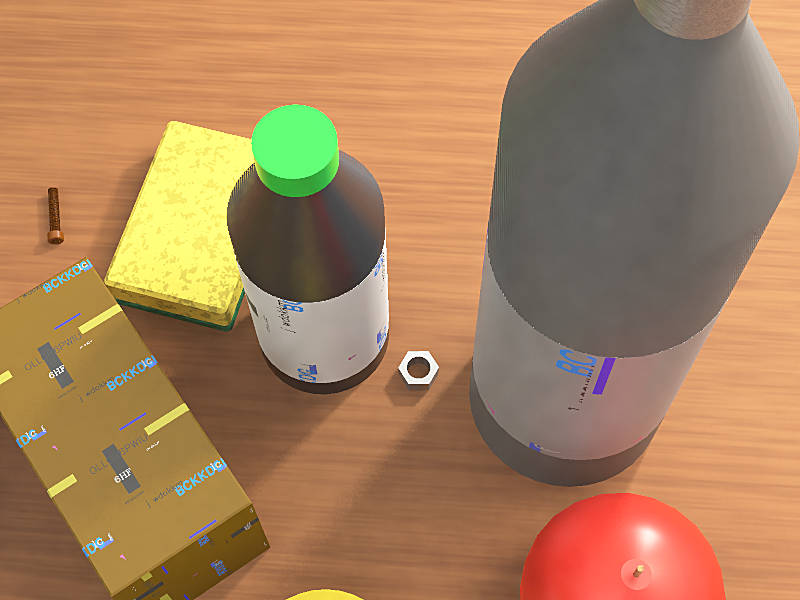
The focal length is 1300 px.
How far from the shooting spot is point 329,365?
567 millimetres

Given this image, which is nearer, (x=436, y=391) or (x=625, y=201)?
(x=625, y=201)

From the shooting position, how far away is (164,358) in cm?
60.7

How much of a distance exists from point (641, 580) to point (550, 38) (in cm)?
21.6

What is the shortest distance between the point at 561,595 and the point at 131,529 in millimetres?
166

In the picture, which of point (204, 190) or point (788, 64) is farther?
point (788, 64)

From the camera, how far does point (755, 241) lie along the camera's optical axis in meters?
0.393

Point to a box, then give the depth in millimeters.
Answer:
[119, 445], 512 millimeters

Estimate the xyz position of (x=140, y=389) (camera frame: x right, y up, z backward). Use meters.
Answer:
(-0.104, -0.036, -0.522)

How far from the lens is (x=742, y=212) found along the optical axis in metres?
0.366

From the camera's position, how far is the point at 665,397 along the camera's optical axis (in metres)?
0.501

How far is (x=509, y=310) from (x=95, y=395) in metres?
0.177

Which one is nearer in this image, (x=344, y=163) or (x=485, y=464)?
(x=344, y=163)

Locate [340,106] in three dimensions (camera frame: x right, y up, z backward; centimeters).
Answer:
(-3.0, 9.8, -66.3)

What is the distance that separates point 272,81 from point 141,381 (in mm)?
209

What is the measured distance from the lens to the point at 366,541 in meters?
0.571

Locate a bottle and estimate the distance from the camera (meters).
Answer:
[311,253], 0.481 meters

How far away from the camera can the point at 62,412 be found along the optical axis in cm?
51.8

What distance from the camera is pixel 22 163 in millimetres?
650
